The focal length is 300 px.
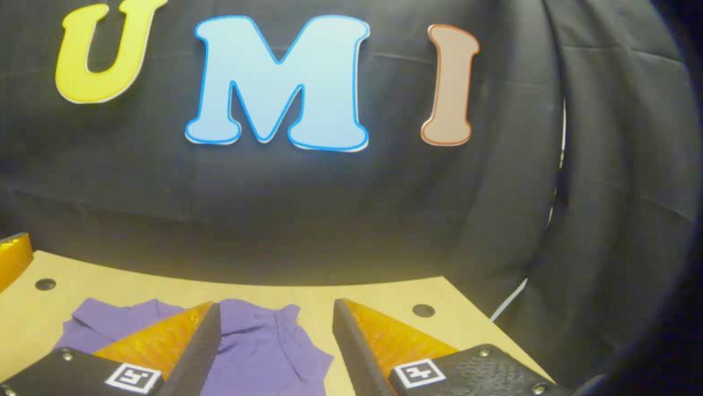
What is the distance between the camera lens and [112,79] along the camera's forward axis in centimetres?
38.9

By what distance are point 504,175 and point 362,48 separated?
490mm

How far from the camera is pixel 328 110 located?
51.2 centimetres

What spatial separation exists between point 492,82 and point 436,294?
589mm

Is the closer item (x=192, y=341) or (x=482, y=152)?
(x=192, y=341)

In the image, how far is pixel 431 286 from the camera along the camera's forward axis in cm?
70.9

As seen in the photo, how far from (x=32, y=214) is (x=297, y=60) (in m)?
0.798

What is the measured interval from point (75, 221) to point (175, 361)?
677mm

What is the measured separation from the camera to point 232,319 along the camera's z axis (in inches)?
17.84

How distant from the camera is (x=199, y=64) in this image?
44.4 cm

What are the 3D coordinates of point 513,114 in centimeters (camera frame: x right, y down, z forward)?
(43.7, -22.2, 64.2)

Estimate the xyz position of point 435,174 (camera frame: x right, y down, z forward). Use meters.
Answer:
(0.193, -0.054, 0.635)

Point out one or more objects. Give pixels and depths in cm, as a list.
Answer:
- garment (263, 379): 32.7 cm

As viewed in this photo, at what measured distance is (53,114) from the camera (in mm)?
364

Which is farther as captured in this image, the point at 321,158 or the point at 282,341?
the point at 321,158

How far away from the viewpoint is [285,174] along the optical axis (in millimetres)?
537

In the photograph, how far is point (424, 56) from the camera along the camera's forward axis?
549 millimetres

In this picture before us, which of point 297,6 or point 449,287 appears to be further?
point 449,287
